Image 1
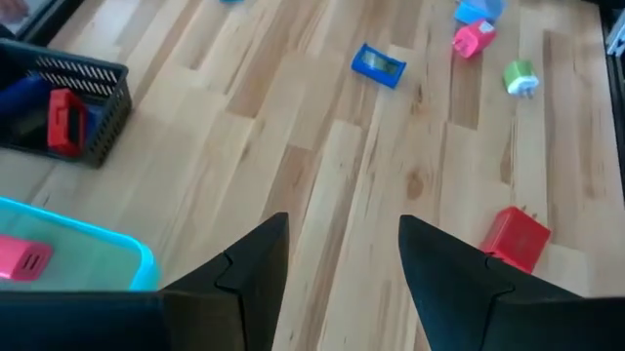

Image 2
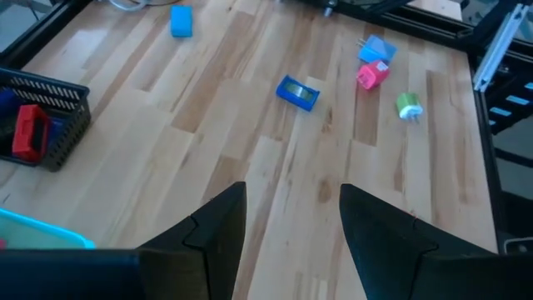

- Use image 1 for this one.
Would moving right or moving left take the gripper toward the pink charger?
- left
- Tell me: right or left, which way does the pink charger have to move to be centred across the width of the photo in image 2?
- left
